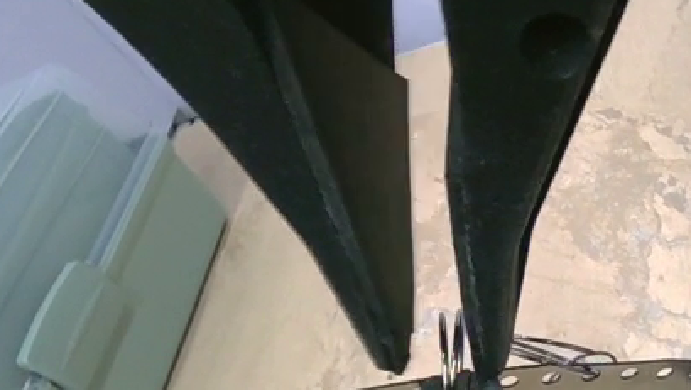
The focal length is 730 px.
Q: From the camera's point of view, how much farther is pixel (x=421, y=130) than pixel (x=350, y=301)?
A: 579 mm
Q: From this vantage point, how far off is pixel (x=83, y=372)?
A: 585 mm
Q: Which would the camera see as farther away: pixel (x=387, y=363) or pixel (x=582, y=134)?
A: pixel (x=582, y=134)
